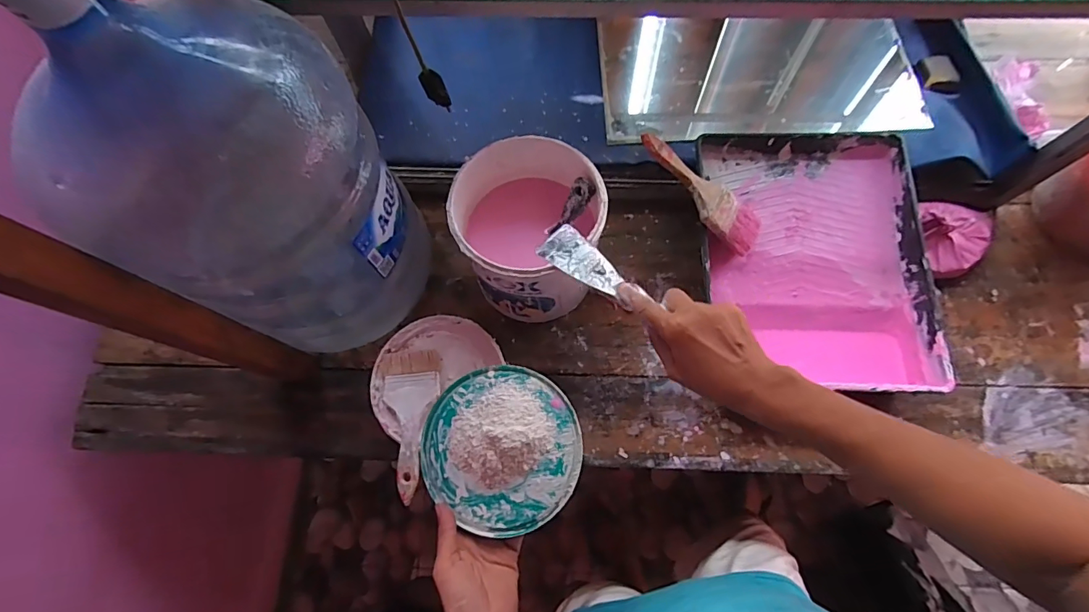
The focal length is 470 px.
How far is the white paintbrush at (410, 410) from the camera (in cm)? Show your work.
Edges: (408, 350), (408, 505)
True size across the line of sight ≈ 20.3 cm
Size in the image = 505 - 350 = 155 px
Depth = focal length × true size / size in the image = 470 × 20.3 / 155 = 61.6 cm
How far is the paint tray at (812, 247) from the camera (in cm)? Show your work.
Edges: (706, 285), (935, 287)
True size across the line of sight ≈ 31.1 cm
Size in the image = √((935 - 706)² + (287 - 285)²) = 229 px
Depth = focal length × true size / size in the image = 470 × 31.1 / 229 = 63.8 cm
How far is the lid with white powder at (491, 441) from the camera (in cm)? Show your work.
Edges: (501, 364), (501, 539)
True size across the line of sight ≈ 17.2 cm
Size in the image = 539 - 364 = 175 px
Depth = focal length × true size / size in the image = 470 × 17.2 / 175 = 46.2 cm
